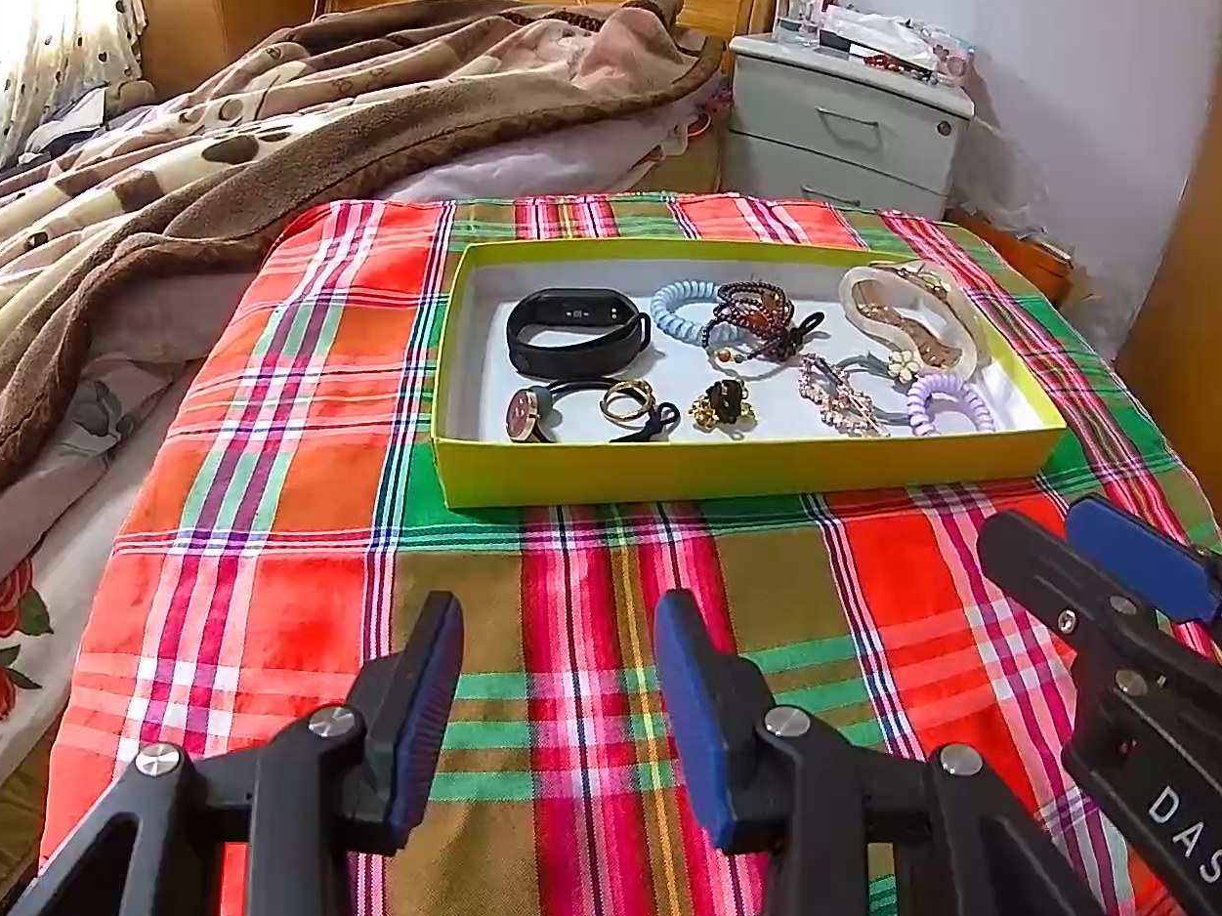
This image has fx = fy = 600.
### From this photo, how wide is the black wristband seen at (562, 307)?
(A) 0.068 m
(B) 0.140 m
A

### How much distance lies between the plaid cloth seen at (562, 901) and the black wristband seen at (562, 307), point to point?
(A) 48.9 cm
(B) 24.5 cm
B

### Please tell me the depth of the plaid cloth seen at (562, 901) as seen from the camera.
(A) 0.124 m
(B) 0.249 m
A

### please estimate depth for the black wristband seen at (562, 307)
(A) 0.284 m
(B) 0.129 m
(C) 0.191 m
A

